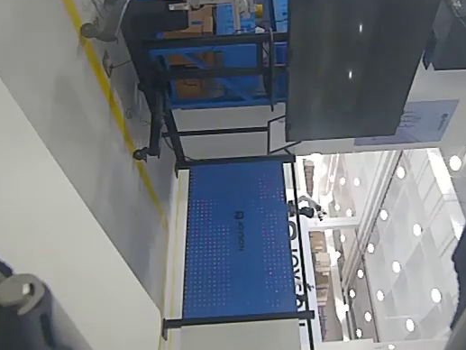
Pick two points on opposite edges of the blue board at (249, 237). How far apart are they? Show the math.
True span ≈ 85.7 cm
Edge pixels: (186, 242), (289, 235)
Apparent span = √((289 − 186)² + (242 − 235)²) = 103 px
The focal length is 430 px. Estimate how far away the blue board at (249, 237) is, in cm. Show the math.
Distance = focal length × true span ÷ apparent span = 430 × 85.7 ÷ 103 = 357.8 cm
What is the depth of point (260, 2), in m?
3.136
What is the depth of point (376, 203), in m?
5.926
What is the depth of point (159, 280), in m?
3.230
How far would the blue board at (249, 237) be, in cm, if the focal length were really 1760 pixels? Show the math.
Distance = focal length × true span ÷ apparent span = 1760 × 85.7 ÷ 103 = 1464.4 cm
